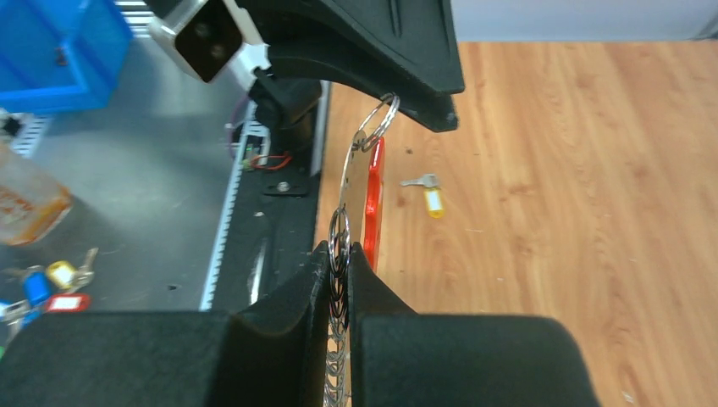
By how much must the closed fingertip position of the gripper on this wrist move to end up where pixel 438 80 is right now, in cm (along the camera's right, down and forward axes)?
(4.0, -6.9, 0.1)

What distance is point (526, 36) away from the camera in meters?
0.715

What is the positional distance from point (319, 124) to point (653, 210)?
491 millimetres

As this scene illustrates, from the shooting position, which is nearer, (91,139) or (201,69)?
(201,69)

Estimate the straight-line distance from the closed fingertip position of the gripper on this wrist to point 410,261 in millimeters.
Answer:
333

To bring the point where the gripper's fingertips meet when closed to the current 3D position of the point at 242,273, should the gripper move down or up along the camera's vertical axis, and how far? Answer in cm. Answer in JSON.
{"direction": "down", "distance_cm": 7.2}

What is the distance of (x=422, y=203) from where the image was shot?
0.510 meters

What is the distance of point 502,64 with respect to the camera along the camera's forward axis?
64.1 centimetres

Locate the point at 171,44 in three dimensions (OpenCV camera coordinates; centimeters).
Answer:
(-10.1, -8.6, 19.8)

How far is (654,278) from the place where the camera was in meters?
0.447

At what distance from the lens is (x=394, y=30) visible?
0.519 feet

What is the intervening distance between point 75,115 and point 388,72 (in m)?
0.652

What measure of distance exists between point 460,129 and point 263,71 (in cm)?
31.1

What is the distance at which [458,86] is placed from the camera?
148 millimetres

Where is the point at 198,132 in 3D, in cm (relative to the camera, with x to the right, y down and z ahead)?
(-25.3, -11.0, 58.5)

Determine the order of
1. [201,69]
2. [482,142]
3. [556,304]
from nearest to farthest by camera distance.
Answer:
[201,69] → [556,304] → [482,142]

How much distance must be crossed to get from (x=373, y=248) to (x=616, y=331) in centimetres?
38.8

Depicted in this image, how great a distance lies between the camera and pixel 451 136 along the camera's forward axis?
1.858 ft

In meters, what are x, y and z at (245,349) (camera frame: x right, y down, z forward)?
(-0.012, 0.016, 0.038)

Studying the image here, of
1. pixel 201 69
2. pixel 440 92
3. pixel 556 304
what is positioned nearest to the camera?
pixel 440 92

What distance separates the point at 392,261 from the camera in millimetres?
469

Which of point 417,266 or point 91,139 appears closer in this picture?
point 417,266

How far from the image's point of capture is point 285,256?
476 millimetres

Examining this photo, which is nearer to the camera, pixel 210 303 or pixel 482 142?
pixel 210 303

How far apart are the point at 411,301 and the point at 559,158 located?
0.316 m

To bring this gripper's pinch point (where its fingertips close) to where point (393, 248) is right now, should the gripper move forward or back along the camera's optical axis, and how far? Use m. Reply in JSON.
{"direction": "forward", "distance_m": 0.330}

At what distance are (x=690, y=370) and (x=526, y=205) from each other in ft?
0.805
